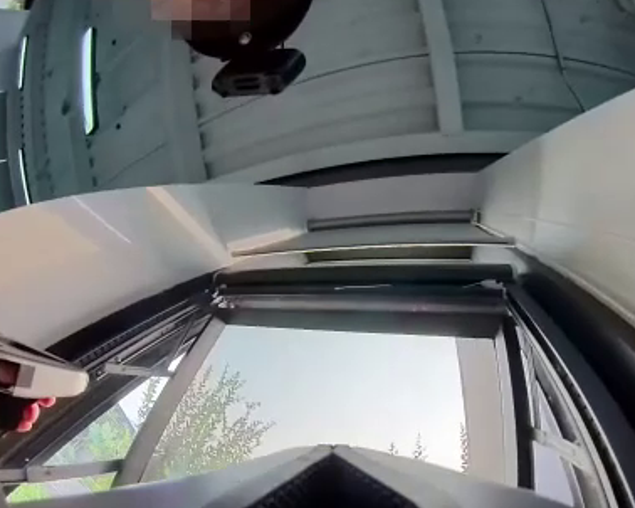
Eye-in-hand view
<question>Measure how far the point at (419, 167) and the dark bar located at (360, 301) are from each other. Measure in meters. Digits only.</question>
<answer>0.988</answer>
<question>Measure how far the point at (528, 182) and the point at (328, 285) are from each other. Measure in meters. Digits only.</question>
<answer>0.477</answer>
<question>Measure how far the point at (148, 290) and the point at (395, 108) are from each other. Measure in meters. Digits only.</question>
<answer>1.466</answer>
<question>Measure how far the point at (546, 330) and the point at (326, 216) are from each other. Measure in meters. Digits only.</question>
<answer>1.108</answer>
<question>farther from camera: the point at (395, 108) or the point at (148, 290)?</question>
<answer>point at (395, 108)</answer>
